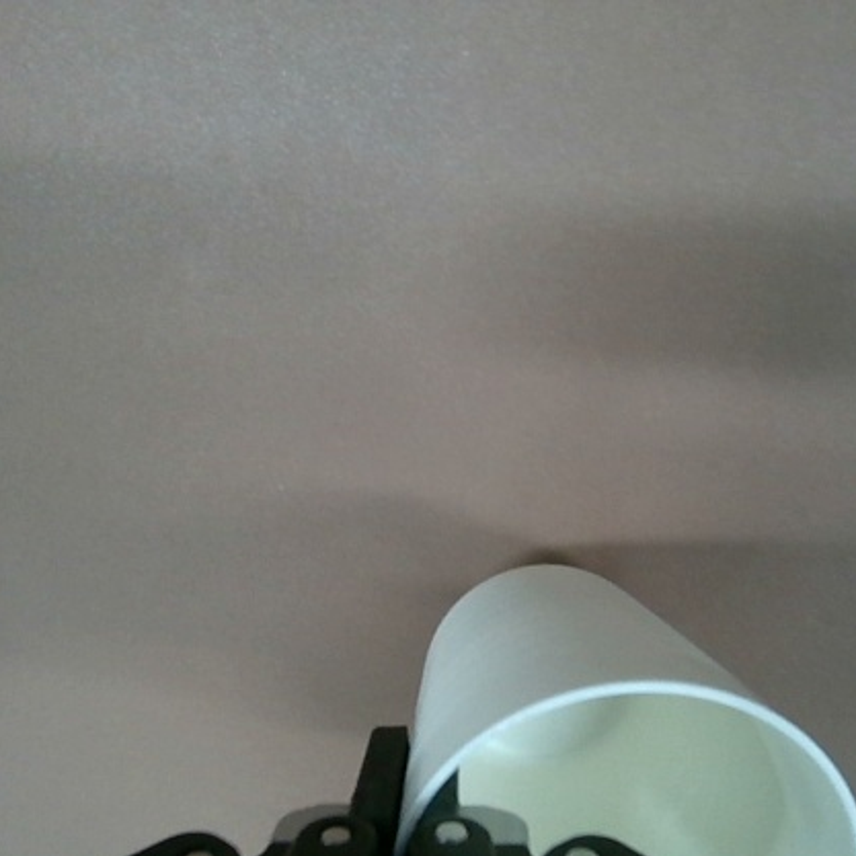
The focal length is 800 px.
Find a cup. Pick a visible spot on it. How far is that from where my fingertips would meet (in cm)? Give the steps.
Where the fingertips would meet: at (412, 802), depth ~ 16.4 cm
Cup: at (581, 719), depth ~ 21.3 cm
Ahead = object depth - fingertip depth = 21.3 - 16.4 = 4.9 cm
Right of the fingertips ~ 4.2 cm
Down from the fingertips ~ -0.4 cm
Distance = sqrt(ahead**2 + right**2 + down**2) = sqrt(4.9**2 + 4.2**2 + (-0.4)**2) = 6.5 cm
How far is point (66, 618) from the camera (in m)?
0.243
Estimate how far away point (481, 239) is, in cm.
18.3
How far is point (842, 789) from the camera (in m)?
0.126
